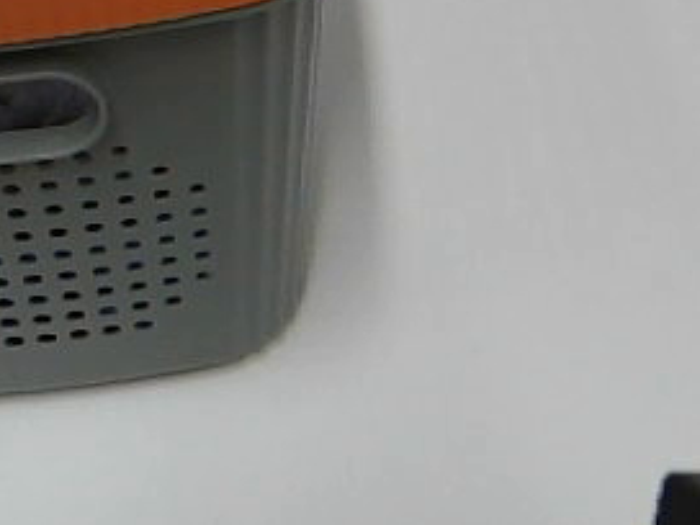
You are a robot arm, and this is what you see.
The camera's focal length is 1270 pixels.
Q: Under 80 centimetres from the camera, the spot at x=222, y=268?
A: Yes
Q: Under 30 centimetres from the camera, the spot at x=142, y=487?
A: No
Q: Under 10 centimetres from the camera, the spot at x=240, y=63?
A: No
